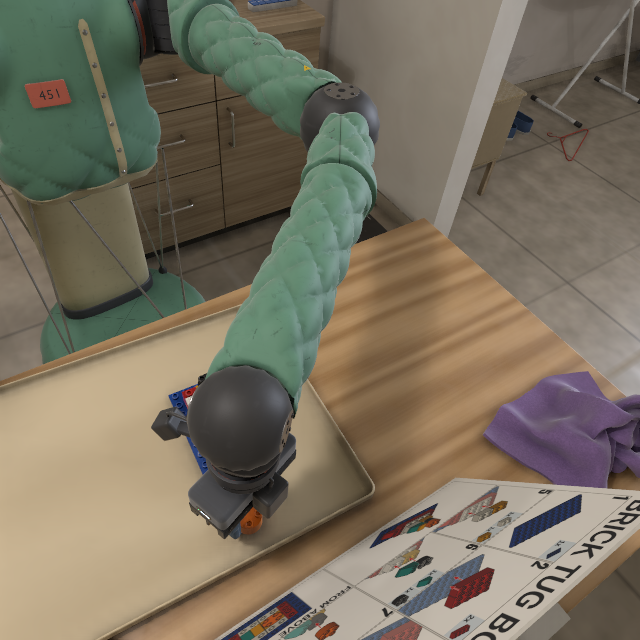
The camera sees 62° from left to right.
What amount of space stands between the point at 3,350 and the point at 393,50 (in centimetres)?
177.4

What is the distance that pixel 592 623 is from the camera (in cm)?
138.9

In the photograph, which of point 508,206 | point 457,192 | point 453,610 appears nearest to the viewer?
point 453,610

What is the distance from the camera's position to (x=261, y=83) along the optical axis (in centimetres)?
82.4

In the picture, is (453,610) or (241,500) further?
(241,500)

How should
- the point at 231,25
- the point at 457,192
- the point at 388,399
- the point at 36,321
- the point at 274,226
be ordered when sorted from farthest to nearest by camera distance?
the point at 274,226 > the point at 457,192 > the point at 36,321 > the point at 231,25 > the point at 388,399

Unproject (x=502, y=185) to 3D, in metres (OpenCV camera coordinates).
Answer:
(0.914, -0.674, 2.664)

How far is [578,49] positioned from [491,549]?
12.446ft

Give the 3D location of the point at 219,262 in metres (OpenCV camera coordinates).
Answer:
(-0.406, -0.232, 2.151)

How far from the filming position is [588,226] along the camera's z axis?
2.500 meters

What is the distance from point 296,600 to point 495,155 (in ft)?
7.459

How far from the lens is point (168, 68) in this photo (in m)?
1.599

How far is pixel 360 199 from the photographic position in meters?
0.622

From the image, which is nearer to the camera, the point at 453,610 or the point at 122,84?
the point at 453,610

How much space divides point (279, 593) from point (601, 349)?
5.930ft

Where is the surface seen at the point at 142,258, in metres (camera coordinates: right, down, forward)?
(-0.548, -0.190, 1.642)

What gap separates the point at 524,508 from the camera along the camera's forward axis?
1.691 feet

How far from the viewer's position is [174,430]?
515mm

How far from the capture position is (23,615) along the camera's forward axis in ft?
1.827

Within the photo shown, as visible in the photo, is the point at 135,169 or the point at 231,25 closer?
the point at 231,25

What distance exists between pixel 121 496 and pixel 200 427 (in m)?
0.301

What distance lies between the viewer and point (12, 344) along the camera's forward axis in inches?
71.43

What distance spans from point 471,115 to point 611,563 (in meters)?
1.585
